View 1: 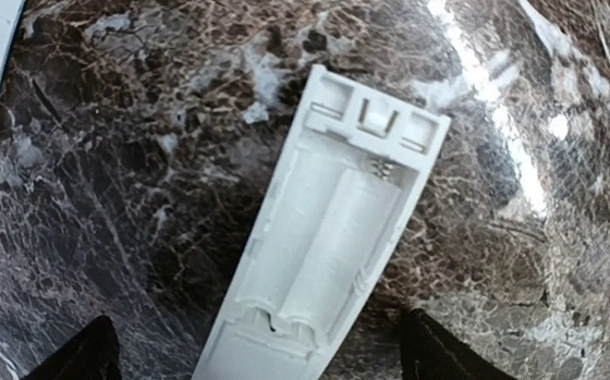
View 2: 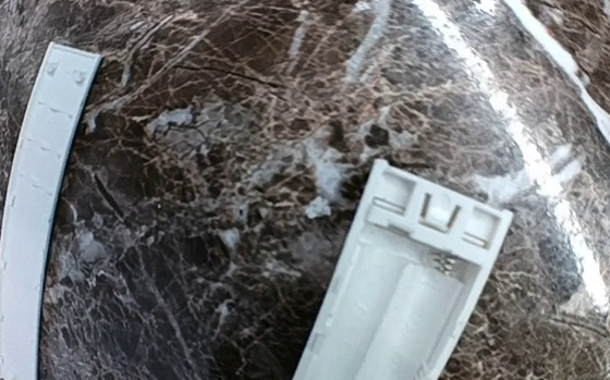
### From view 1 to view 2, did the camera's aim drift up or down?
Up

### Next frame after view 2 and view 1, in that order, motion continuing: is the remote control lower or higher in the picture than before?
Higher

